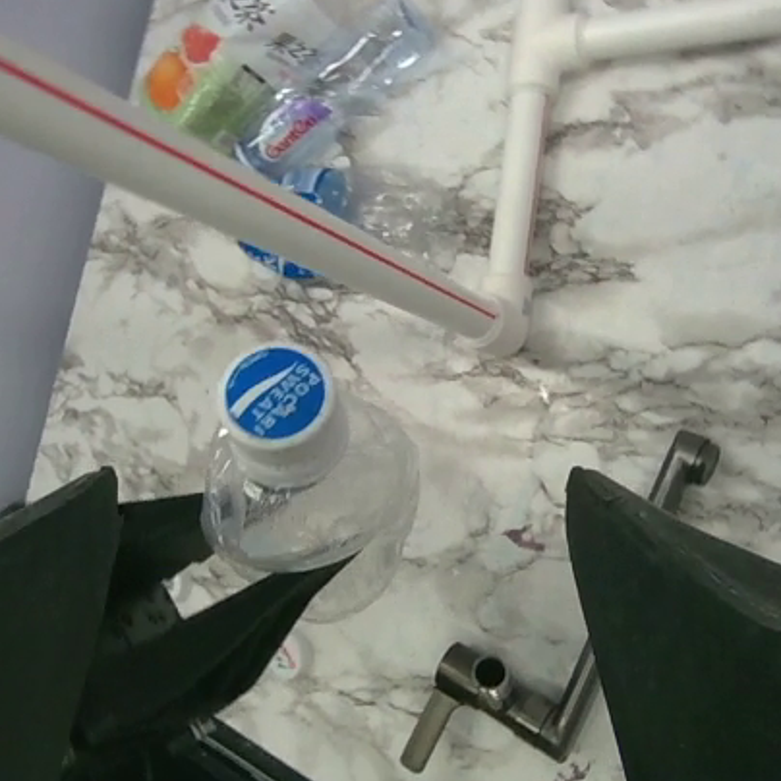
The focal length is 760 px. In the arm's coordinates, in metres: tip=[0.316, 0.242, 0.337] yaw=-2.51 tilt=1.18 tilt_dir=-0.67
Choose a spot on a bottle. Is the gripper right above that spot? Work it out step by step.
Bottle: at (314, 470)
Spot straight below the gripper: (698, 533)
Gap right in the image ~ -0.032 m
Gap up in the image ~ 0.009 m
Image right, in the arm's axes = (cos(yaw), sin(yaw)) = (cos(-2.51), sin(-2.51)) = (-0.807, -0.590)
Image up, in the arm's axes = (-sin(yaw), cos(yaw)) = (0.590, -0.807)
Move = gap right * image right + gap up * image up = -0.032 * (-0.807, -0.590) + 0.009 * (0.590, -0.807) = (0.031, 0.012) m
Target = tip + move = (0.316, 0.242) + (0.031, 0.012) = (0.347, 0.254) m
Length of the move = sqrt(0.031**2 + 0.012**2) = 0.033 m
Lined up (within 0.02 m)? 0.033 >= 0.02, so no
